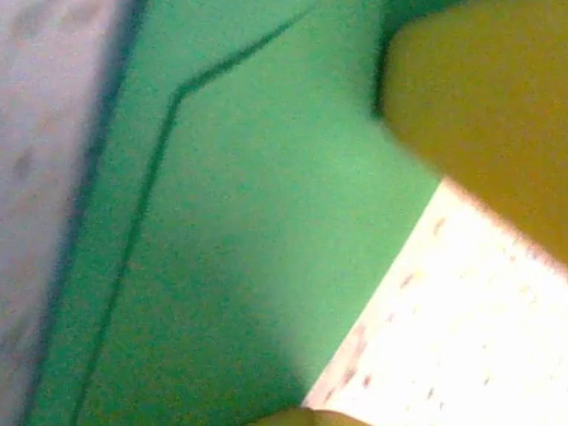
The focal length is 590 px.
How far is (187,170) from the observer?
0.065 metres

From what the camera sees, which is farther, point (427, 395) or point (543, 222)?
point (427, 395)

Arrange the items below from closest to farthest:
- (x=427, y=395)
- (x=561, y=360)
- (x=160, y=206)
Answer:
(x=160, y=206) < (x=427, y=395) < (x=561, y=360)

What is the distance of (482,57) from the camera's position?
0.221 feet

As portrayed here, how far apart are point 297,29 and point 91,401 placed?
4.9 centimetres

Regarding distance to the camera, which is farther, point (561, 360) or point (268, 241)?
point (561, 360)

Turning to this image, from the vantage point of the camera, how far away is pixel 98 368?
0.211ft

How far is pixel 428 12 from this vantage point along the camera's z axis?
8.4cm

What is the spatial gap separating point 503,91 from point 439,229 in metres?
0.042

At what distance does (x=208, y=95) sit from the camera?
0.065 metres

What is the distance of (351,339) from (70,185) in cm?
5.5

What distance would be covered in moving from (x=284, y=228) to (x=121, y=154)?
0.025 metres

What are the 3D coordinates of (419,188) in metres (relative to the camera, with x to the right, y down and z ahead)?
(0.022, -0.004, 0.095)

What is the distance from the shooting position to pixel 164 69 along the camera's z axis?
6.1cm

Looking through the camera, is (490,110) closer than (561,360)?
Yes

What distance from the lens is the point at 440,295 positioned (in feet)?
0.364

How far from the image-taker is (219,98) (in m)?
0.066

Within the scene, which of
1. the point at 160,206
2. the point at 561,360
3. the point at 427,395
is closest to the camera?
the point at 160,206

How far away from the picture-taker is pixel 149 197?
63mm

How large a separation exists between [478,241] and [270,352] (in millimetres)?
54

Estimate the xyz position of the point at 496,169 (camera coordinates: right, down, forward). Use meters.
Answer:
(0.025, -0.005, 0.068)

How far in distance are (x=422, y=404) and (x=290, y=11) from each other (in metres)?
0.084

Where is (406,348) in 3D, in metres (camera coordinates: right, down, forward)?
(0.023, 0.025, 0.108)
